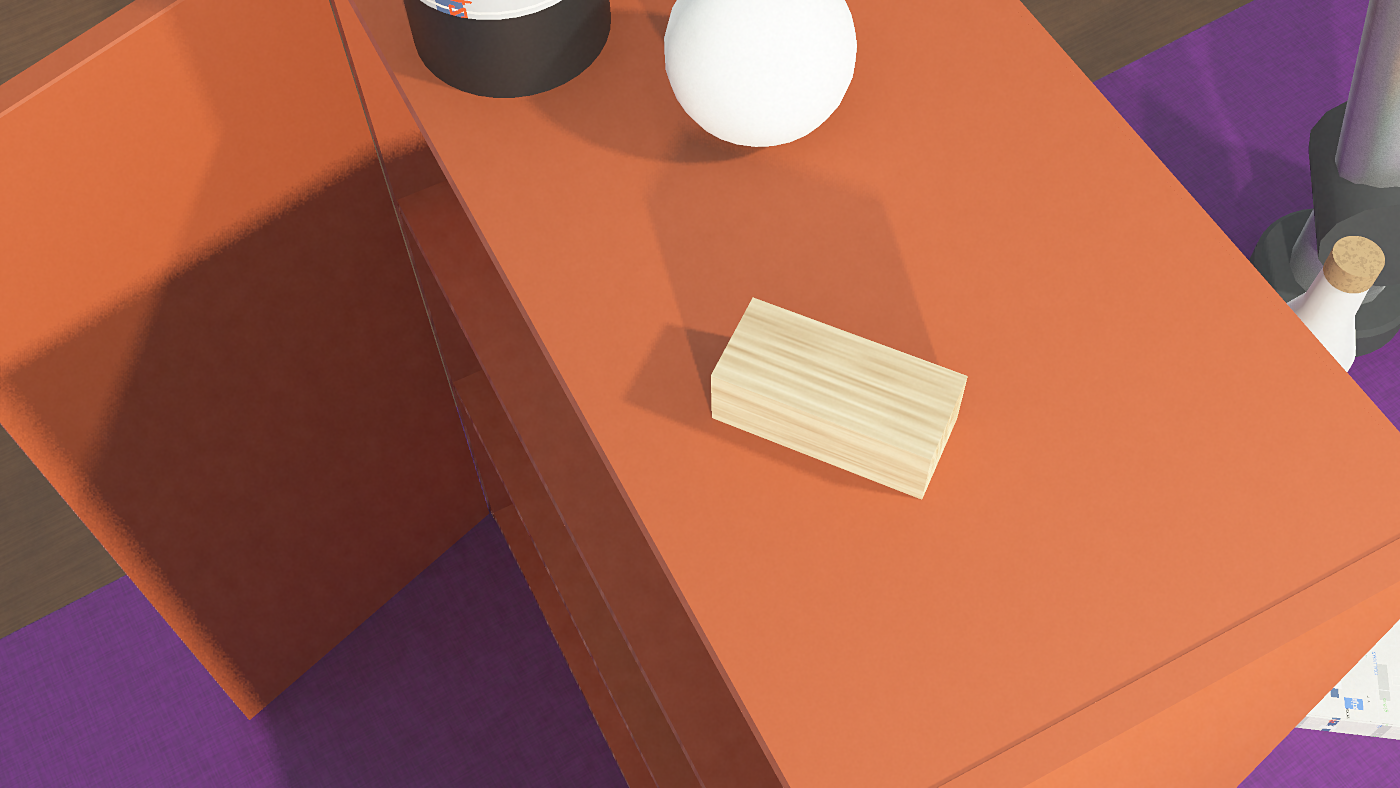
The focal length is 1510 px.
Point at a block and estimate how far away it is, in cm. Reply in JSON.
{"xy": [836, 397], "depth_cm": 46.0}
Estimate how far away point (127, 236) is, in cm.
64.5
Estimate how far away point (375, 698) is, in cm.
100.3
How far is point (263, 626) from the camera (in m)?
0.93
